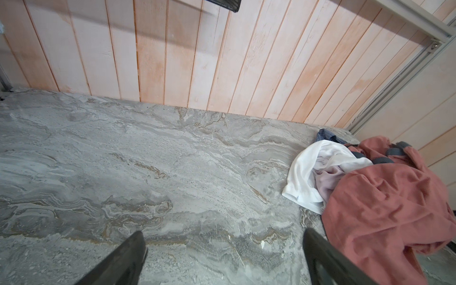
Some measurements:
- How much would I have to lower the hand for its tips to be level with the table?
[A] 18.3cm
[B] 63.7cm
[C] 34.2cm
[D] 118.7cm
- A
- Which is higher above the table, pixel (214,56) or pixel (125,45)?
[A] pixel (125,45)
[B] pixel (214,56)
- B
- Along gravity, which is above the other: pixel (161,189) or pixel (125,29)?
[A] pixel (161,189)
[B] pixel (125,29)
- B
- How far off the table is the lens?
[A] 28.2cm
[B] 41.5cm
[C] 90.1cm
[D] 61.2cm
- A
